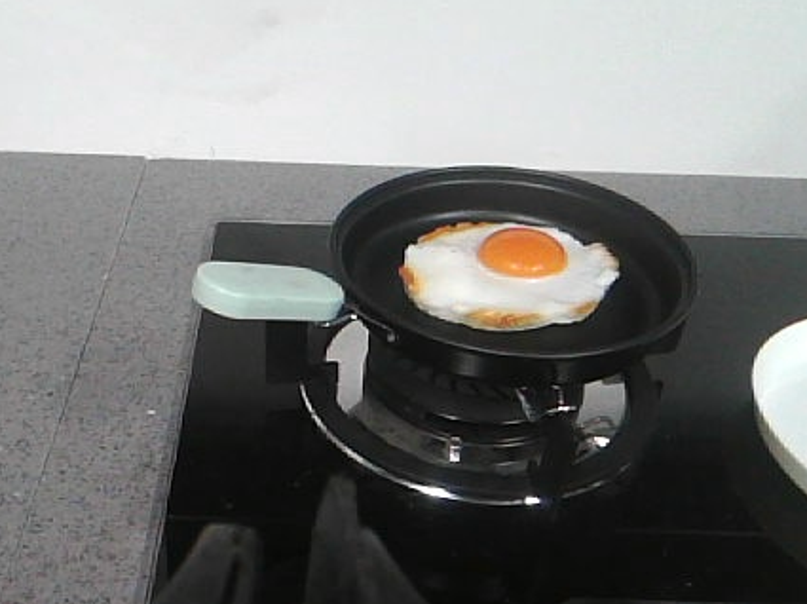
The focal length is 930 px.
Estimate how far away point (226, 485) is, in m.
0.424
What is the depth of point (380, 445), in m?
0.431
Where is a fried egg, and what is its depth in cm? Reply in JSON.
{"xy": [479, 276], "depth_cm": 43.2}
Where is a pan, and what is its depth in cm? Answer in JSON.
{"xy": [640, 316], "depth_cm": 41.7}
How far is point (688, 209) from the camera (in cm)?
65.6
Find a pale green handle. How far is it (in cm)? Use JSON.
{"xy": [230, 287], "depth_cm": 34.5}
